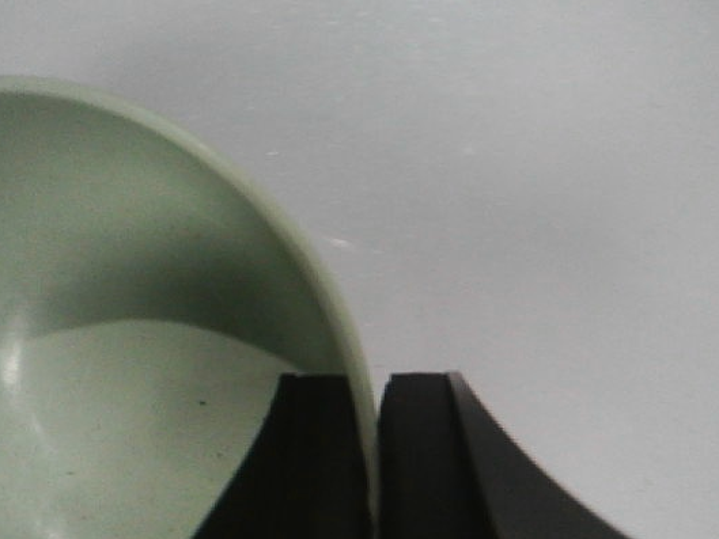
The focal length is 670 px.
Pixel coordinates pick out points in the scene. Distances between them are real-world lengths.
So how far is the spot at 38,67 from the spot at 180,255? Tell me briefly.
That's roughly 14.8 centimetres.
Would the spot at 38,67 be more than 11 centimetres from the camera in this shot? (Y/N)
Y
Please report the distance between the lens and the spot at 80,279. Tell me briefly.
16.5 centimetres or so.
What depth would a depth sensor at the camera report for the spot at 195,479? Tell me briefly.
It's about 16.5 centimetres away.
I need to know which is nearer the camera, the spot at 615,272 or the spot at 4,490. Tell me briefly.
That's the spot at 4,490.
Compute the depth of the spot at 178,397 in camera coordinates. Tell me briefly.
About 16.8 centimetres.
